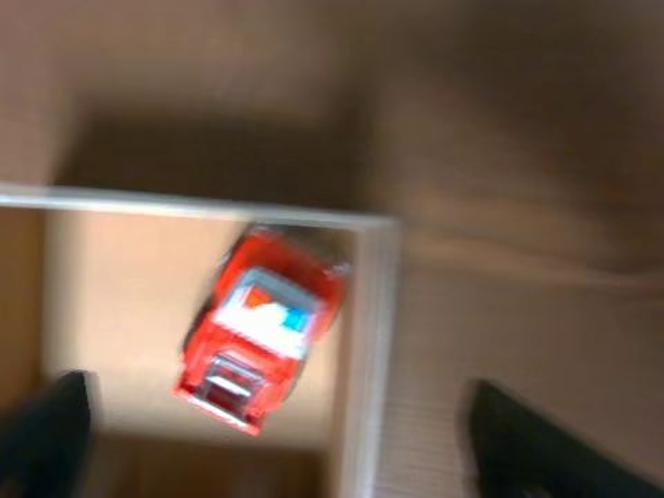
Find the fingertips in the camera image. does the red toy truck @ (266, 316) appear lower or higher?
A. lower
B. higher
B. higher
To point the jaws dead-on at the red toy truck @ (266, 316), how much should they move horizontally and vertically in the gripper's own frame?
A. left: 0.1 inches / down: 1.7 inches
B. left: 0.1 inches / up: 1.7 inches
A. left: 0.1 inches / down: 1.7 inches
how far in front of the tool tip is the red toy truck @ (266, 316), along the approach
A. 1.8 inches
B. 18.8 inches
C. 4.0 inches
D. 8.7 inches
C. 4.0 inches
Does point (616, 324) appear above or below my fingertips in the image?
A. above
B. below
A. above
